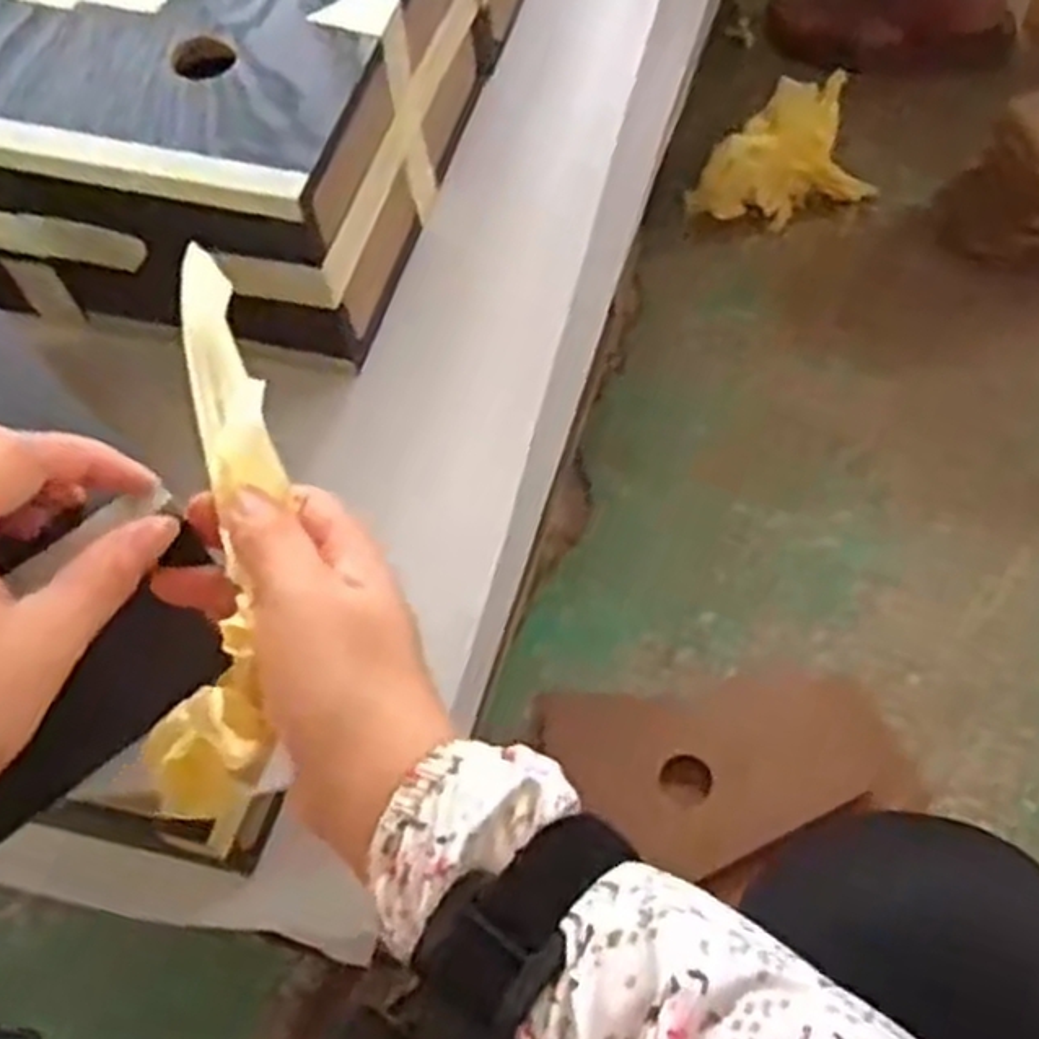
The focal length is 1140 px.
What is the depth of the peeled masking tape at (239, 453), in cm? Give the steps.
Edges: (210, 253), (167, 819)
Real size ~ 19.3 cm
Size in the image = sqrt((210 - 167)**2 + (819 - 253)**2) = 568 px
Distance from the camera = focal length * real size / size in the image = 1140 * 19.3 / 568 = 38.7 cm
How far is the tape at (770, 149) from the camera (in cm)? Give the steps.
Edges: (686, 193), (878, 193)
Real size ~ 18.0 cm
Size in the image = 878 - 686 = 192 px
Distance from the camera = focal length * real size / size in the image = 1140 * 18.0 / 192 = 106.9 cm
